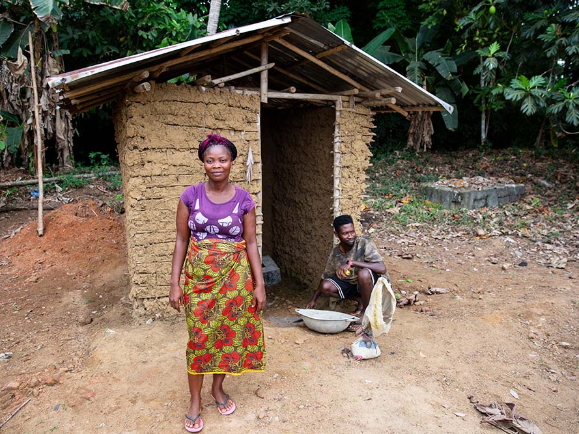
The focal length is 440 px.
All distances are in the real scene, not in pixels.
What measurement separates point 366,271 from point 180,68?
8.55 feet

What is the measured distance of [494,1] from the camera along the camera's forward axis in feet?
26.8

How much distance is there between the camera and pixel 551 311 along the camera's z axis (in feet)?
14.3

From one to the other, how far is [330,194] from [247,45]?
6.50 feet

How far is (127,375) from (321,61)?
10.8 ft

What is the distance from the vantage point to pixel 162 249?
4.18m

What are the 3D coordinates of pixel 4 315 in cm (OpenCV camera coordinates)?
(-298, 103, 458)

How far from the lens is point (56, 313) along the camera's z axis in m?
4.65

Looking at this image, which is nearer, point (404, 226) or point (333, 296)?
point (333, 296)

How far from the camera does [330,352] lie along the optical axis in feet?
11.9

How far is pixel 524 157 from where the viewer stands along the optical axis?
1091 centimetres

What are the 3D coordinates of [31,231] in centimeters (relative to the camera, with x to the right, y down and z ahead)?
(-389, 22, 660)

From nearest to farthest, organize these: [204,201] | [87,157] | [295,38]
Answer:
[204,201] → [295,38] → [87,157]

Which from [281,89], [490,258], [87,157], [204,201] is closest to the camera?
[204,201]

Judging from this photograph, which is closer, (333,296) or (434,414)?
(434,414)

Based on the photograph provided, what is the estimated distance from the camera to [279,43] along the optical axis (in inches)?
167

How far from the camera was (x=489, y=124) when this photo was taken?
12756 mm

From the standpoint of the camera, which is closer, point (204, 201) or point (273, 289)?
point (204, 201)

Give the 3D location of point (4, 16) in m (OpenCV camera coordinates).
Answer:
(-4.36, -3.06, 6.69)

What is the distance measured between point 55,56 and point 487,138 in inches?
448

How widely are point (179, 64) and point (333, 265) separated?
243 cm

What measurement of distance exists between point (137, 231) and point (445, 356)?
9.44ft

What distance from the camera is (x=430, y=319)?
4378 mm
